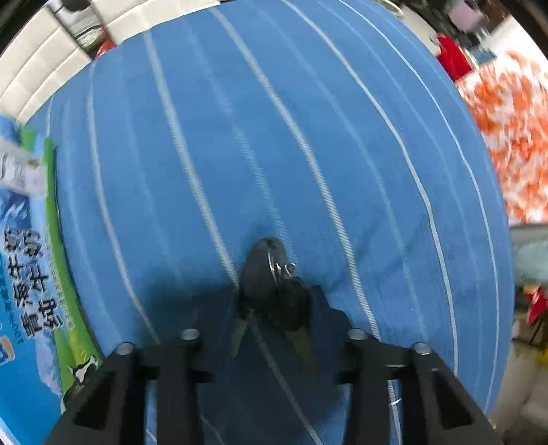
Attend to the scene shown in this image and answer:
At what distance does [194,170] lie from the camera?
0.321ft

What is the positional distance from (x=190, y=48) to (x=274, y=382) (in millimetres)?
201

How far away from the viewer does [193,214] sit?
96 mm

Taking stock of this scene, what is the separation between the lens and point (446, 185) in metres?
0.10

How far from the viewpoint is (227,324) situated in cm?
7.4

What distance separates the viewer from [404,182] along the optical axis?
0.334 feet

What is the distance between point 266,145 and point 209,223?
4.4 centimetres

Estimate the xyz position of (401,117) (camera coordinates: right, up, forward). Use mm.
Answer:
(75, 63, 106)

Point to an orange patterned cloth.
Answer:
(522, 139)

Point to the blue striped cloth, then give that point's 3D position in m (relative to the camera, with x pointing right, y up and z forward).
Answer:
[274,132], at (0.000, 0.043, 0.101)

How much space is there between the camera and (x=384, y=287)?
9.6 cm

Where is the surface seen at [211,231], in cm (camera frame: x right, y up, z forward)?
(-2.7, -0.4, 9.5)

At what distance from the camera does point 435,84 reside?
0.369ft

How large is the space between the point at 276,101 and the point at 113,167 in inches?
3.69

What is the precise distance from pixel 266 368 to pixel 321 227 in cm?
7.3

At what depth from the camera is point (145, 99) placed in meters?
0.10
